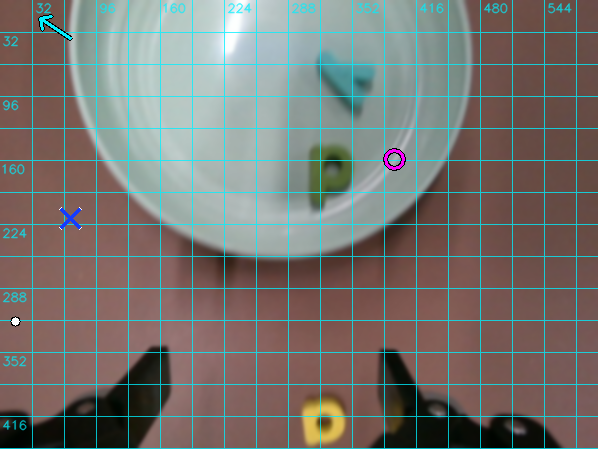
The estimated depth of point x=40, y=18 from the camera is 0.191 meters.
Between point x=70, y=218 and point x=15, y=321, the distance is 0.066 meters.
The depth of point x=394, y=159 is 0.205 meters.
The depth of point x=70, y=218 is 0.200 meters.
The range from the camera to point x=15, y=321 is 0.201 meters.
